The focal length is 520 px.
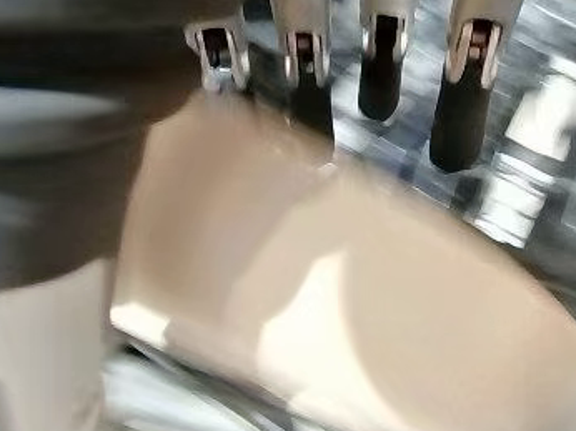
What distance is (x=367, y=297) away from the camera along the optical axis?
0.11 m

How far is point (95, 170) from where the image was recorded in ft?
0.22

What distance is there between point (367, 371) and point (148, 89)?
8.0 centimetres

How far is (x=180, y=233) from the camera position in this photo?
0.10 metres

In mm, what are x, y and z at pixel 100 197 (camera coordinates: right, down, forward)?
(-24, -2, 69)

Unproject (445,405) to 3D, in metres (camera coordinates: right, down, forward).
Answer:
(0.036, 0.043, 0.118)

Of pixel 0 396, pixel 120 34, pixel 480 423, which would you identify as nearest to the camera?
pixel 120 34

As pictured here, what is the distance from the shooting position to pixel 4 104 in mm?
56

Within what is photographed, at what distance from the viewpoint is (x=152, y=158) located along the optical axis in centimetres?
9.6

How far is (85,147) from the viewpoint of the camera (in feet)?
0.20

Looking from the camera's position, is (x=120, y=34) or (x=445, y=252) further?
(x=445, y=252)

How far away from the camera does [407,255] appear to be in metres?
0.11

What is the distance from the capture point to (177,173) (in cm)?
9.8

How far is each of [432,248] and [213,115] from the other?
53 millimetres

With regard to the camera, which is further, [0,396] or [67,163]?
[0,396]

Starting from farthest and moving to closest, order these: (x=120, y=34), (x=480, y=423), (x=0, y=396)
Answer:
(x=480, y=423), (x=0, y=396), (x=120, y=34)

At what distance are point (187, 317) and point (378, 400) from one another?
0.05 meters

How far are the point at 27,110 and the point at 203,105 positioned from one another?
0.04 meters

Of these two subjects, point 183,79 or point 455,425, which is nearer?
point 183,79

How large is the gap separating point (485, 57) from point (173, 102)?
83 mm

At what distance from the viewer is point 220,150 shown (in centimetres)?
9.8

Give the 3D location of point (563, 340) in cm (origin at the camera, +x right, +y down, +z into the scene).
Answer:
(6.4, 2.9, 11.9)
